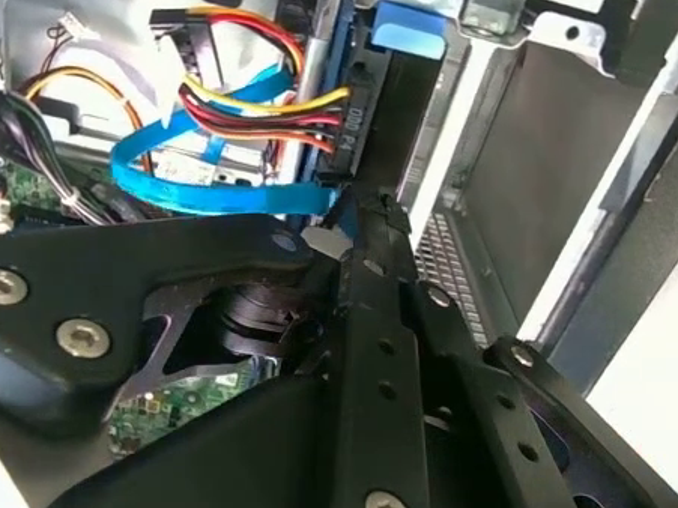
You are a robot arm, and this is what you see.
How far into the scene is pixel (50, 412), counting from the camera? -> 6.7 cm.
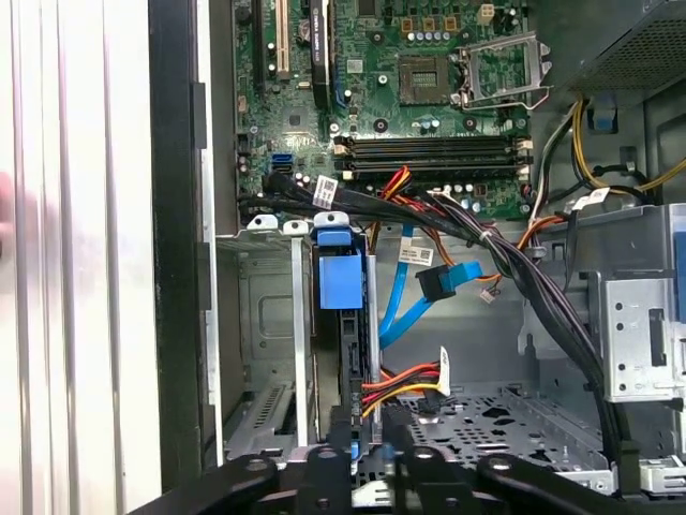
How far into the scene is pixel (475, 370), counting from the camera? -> 36.9 cm.
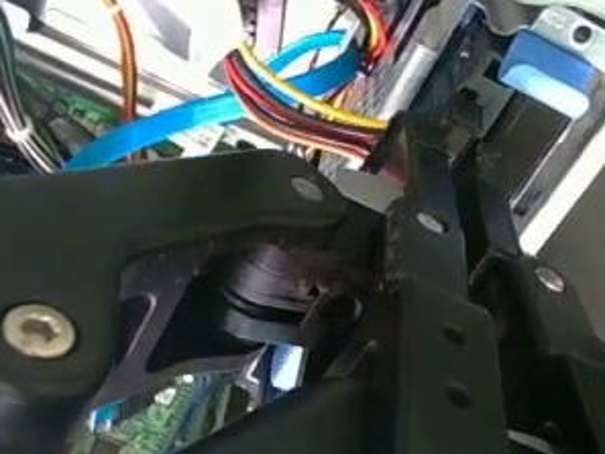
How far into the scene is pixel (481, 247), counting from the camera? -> 12.9 cm.
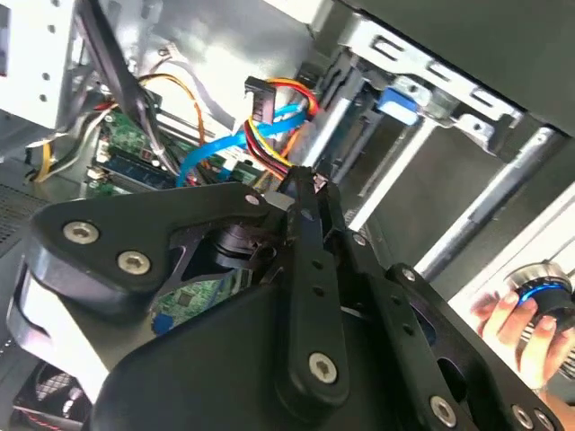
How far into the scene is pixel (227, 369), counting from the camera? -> 6.2 cm.
